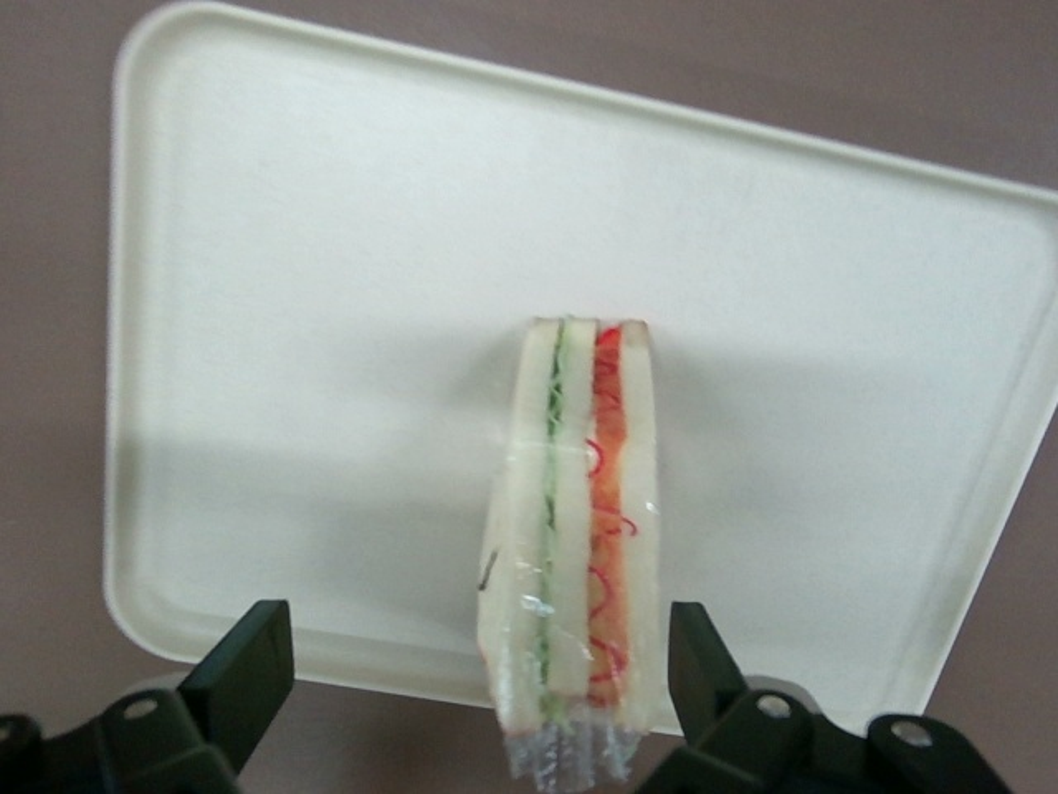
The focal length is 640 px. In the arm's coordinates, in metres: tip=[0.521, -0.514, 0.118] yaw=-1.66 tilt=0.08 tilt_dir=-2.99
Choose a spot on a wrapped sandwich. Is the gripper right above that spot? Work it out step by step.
Wrapped sandwich: pixel (571, 530)
Where the gripper would land: (494, 502)
Offset right in the picture: about 0.025 m
Offset up in the picture: about 0.002 m
Picture right, in the arm's axes = (cos(yaw), sin(yaw)) = (cos(-1.66), sin(-1.66)) = (-0.089, -0.996)
Picture up, in the arm's axes = (-sin(yaw), cos(yaw)) = (0.996, -0.089)
Move = offset right * picture right + offset up * picture up = 0.025 * (-0.089, -0.996) + 0.002 * (0.996, -0.089) = (0.000, -0.025) m
Target = tip + move = (0.521, -0.514) + (0.000, -0.025) = (0.521, -0.539) m
Length of the move = sqrt(0.000^2 + (-0.025)^2) = 0.025 m
Lined up (within 0.02 m)? 0.025 >= 0.02, so no
